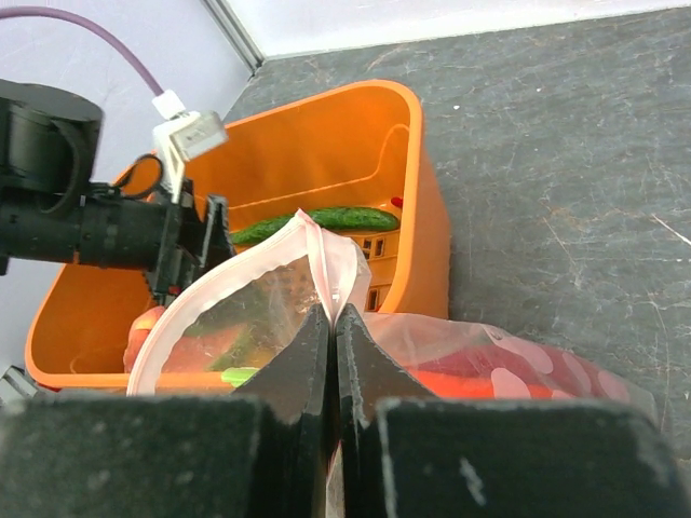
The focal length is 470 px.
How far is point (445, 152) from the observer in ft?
1.839

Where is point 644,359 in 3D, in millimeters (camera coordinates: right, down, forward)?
(224, 76, 350)

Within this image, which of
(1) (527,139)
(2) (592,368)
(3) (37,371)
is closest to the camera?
(2) (592,368)

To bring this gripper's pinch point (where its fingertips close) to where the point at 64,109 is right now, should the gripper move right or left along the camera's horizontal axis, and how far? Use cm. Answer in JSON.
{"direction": "left", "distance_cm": 17.3}

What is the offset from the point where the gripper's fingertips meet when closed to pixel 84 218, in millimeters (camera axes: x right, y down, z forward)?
(-170, -44, 158)

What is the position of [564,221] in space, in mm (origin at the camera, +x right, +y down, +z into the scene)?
(206, -35, 442)

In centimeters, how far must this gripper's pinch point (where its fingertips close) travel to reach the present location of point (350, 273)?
1.8

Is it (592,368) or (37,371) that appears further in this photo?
(37,371)

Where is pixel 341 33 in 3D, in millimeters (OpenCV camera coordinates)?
(-7, -392, 811)

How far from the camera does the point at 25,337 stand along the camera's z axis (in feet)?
2.407

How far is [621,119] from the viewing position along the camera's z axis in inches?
18.77

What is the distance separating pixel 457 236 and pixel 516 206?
0.066 metres

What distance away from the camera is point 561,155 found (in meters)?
0.484

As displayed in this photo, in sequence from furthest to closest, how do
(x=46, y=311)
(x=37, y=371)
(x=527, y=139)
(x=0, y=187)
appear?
(x=527, y=139), (x=46, y=311), (x=37, y=371), (x=0, y=187)

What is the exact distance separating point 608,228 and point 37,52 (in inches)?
30.89

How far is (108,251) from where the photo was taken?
0.317 meters

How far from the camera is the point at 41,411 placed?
33mm

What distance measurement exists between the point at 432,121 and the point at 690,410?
1.368 feet

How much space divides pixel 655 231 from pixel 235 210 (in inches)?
17.13

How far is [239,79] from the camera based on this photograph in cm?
96.4

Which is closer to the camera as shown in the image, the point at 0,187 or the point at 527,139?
the point at 0,187

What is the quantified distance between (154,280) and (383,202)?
26.2 cm

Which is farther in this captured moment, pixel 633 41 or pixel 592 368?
pixel 633 41

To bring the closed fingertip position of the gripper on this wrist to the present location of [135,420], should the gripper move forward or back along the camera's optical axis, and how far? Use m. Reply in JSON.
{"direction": "back", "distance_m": 0.117}

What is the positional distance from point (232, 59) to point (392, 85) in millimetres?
675

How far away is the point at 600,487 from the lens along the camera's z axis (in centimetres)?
3.0

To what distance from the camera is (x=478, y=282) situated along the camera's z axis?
0.446m
